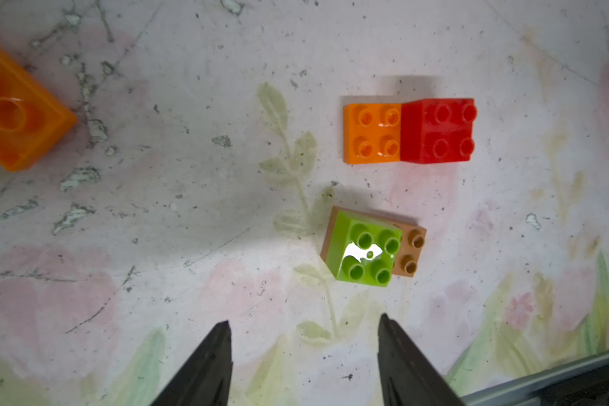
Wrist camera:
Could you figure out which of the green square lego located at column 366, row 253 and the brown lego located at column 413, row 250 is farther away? The brown lego
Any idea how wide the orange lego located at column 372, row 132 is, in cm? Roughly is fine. About 3 centimetres
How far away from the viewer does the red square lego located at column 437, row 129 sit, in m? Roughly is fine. About 0.14 metres
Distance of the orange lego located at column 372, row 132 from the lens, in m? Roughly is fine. About 0.15 metres
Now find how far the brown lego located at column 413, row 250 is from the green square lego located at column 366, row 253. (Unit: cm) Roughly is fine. About 5 centimetres
